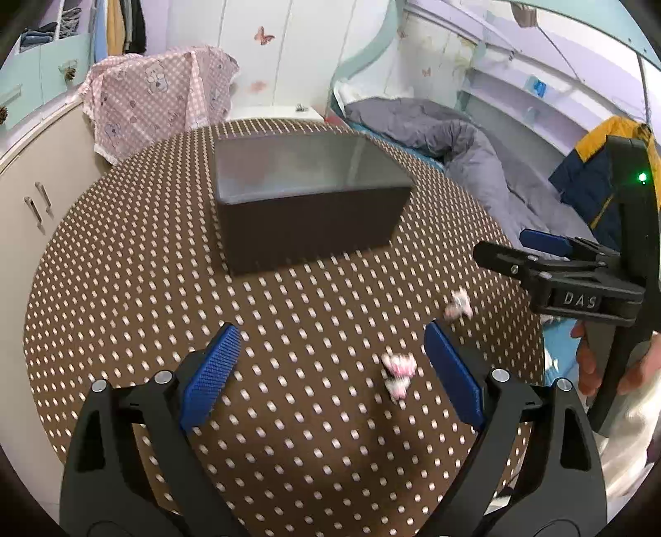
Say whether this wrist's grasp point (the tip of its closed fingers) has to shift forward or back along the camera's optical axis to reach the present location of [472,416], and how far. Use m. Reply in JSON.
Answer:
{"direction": "back", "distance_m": 0.073}

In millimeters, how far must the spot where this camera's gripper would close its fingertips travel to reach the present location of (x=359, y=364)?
43

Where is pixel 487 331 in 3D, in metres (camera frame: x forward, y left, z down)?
(0.181, -0.133, 0.065)

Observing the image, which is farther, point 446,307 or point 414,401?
point 446,307

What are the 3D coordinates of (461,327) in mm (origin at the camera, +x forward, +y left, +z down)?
(181, -104, 58)

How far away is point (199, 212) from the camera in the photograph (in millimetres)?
216

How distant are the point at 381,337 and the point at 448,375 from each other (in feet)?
0.284

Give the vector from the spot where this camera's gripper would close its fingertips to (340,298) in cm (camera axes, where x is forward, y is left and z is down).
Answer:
(5.3, -0.6, -0.3)

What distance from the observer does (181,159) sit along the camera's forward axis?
0.900 feet

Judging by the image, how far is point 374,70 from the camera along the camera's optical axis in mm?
1417

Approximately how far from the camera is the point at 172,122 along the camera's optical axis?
0.720 metres

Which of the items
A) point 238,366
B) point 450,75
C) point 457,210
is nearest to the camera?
point 238,366

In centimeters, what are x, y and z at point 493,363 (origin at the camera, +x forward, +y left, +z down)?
(16.0, -12.9, 8.6)

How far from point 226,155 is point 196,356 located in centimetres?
14.4

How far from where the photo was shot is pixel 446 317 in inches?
7.24

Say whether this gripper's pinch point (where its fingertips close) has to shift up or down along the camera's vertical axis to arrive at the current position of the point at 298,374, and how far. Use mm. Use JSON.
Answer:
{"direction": "down", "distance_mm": 37}

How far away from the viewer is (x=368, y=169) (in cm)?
18.1

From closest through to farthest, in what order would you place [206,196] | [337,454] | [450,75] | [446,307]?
[337,454] < [446,307] < [206,196] < [450,75]

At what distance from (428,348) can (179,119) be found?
102.3 centimetres

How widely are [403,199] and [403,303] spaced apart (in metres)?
0.080

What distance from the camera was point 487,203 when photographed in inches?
26.54

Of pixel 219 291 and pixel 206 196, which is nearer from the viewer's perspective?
pixel 219 291

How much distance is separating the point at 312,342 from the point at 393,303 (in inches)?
2.73

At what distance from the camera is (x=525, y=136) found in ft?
4.042

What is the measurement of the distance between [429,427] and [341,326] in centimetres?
9.1

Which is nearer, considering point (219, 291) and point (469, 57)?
point (219, 291)

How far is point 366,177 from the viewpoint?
0.171 m
